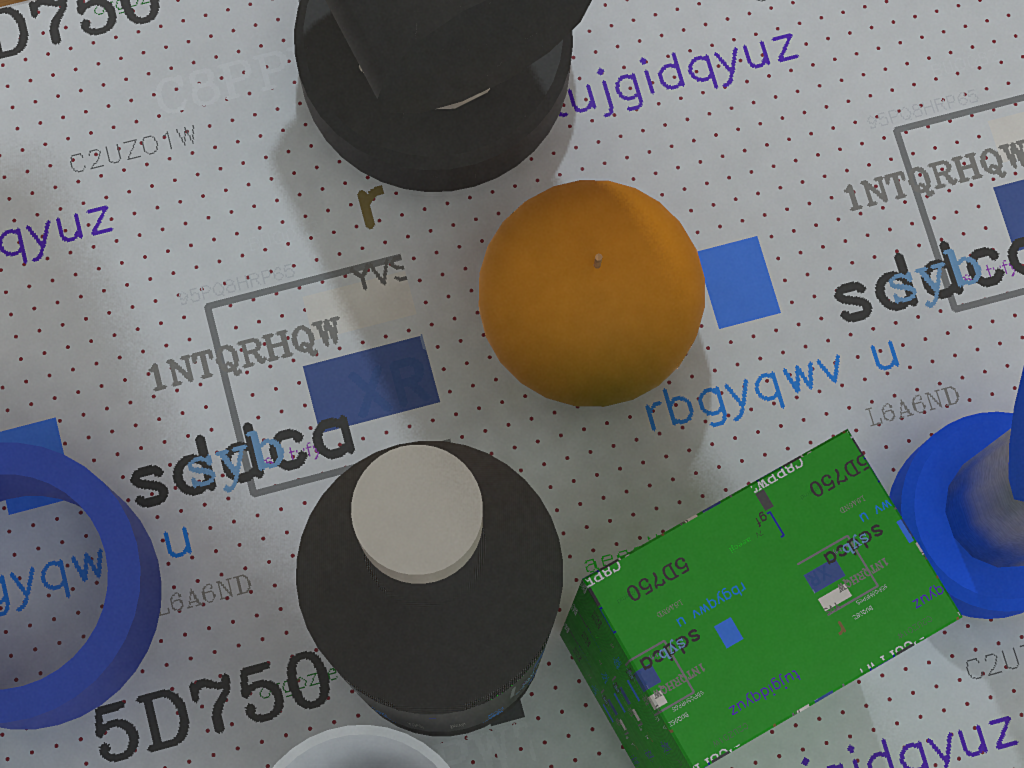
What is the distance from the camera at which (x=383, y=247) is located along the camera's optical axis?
2.571 ft

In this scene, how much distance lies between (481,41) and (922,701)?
0.967 feet

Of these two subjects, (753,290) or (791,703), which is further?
(753,290)

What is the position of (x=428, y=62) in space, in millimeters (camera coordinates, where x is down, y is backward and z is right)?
(-106, -663, -28)

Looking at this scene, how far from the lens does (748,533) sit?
0.585m

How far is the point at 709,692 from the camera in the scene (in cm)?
57.5

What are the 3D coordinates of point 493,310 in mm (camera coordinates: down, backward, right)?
(-26, -721, -7)

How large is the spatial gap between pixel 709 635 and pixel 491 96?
0.870ft

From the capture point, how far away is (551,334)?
27.80 inches

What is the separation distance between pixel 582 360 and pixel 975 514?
146 millimetres

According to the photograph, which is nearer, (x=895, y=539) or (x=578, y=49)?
(x=895, y=539)

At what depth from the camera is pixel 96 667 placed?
0.699 m

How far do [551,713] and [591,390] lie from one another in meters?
0.124

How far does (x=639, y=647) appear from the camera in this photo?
0.577 m

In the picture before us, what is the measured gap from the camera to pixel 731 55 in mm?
803

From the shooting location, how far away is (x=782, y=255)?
0.785m

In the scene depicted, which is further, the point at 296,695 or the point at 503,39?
the point at 296,695
